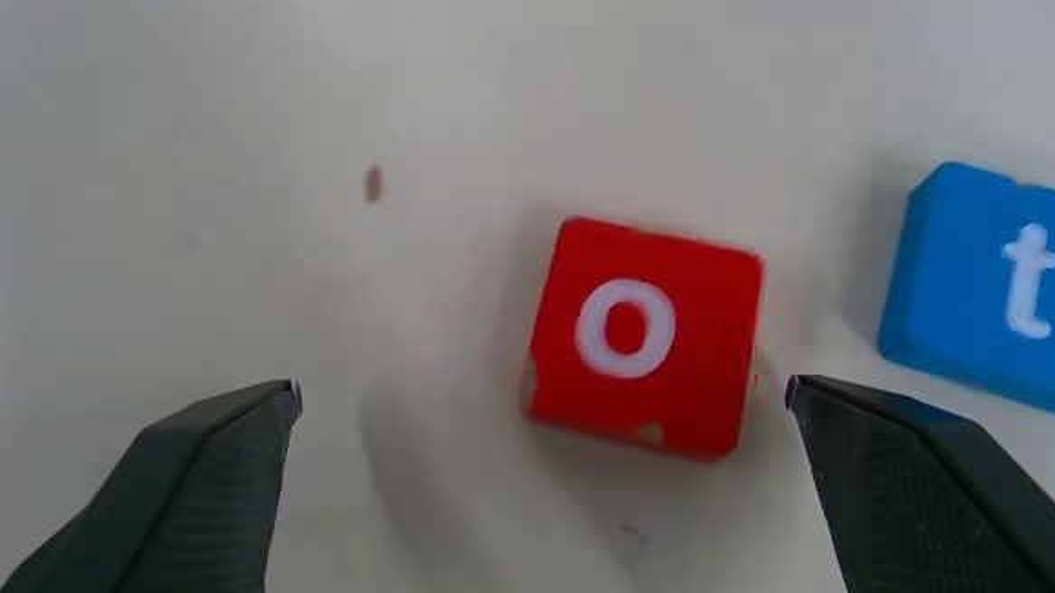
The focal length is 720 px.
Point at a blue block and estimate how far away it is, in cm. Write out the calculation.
Location: (997, 290)
Edge pixels: (983, 386), (1038, 188)
Size in pixels = √((1038 - 983)² + (386 - 188)²) = 205 px
Physical size ≈ 3.3 cm
Depth = focal length · physical size / size in pixels = 720 · 3.3 / 205 = 11.6 cm
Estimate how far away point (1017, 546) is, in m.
0.060
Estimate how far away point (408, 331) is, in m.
0.123
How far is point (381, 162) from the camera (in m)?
0.131
